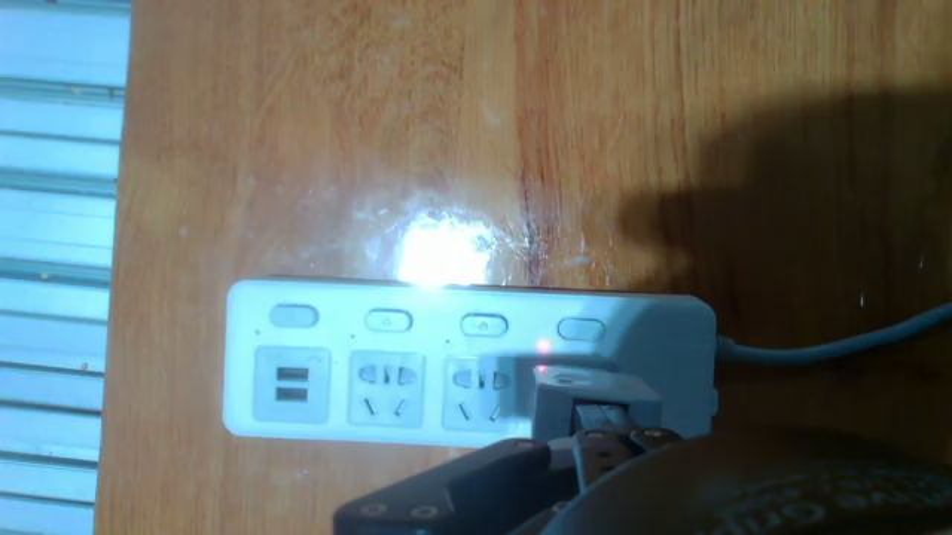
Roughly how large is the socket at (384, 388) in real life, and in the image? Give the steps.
Real size ≈ 3.2 cm
Opposite edges: (350, 387), (423, 390)
Size in pixels = √((423 - 350)² + (390 - 387)²) = 73 px
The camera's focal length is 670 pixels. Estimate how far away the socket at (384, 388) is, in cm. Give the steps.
Depth = focal length × real size / size in pixels = 670 × 3.2 / 73 = 29.4 cm
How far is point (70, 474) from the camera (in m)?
0.341
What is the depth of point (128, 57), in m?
0.332
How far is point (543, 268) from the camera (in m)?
0.323
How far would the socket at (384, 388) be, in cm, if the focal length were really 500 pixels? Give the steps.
Depth = focal length × real size / size in pixels = 500 × 3.2 / 73 = 21.9 cm
